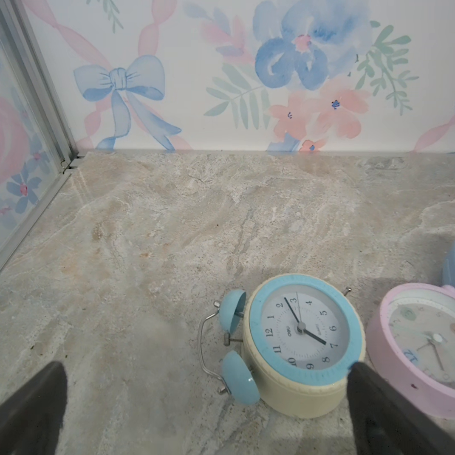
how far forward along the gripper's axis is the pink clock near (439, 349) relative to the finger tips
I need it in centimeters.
Approximately 8.3 centimeters
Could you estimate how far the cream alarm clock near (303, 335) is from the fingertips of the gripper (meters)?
Approximately 0.128 meters
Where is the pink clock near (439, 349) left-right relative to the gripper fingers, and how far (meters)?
0.168 meters to the right
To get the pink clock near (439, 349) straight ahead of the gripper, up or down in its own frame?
Down
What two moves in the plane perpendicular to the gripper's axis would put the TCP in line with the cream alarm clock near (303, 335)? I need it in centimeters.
6.4 centimeters to the right / 7.6 centimeters down
